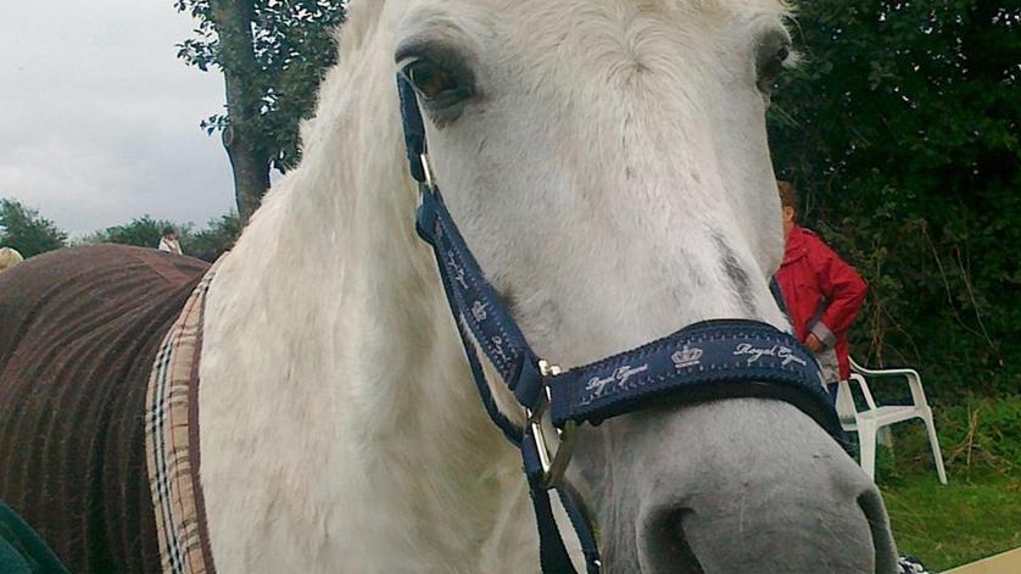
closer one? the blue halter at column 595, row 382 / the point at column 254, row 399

the blue halter at column 595, row 382

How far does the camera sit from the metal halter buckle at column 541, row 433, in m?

It's roughly 0.741 m from the lens.

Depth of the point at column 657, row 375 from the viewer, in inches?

Maybe 25.4 in.

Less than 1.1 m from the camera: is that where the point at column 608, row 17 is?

Yes.

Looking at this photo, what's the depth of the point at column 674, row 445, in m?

Somewhere near 0.642 m.

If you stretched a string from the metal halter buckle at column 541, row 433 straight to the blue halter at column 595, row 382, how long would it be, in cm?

About 8.2 cm.

